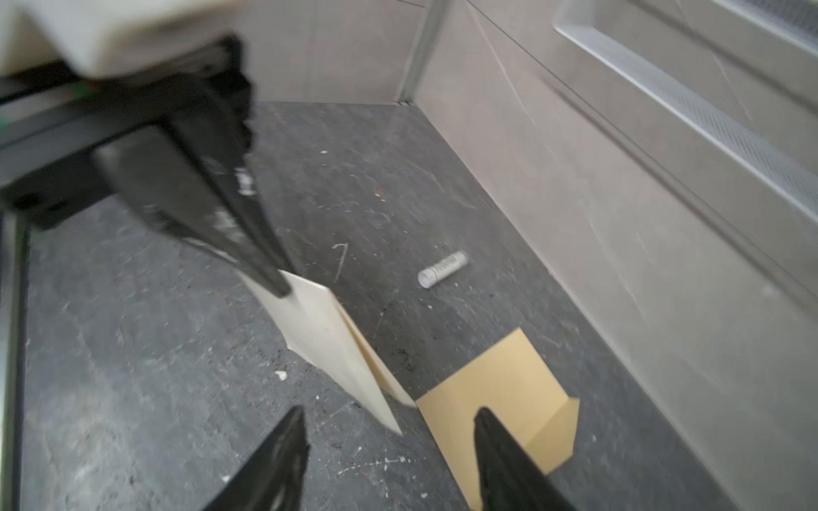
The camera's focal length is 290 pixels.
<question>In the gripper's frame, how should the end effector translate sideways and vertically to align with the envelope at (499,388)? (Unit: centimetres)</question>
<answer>Right: 15.2cm, down: 24.0cm.</answer>
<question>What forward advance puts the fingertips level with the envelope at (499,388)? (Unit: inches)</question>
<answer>8.2in.</answer>
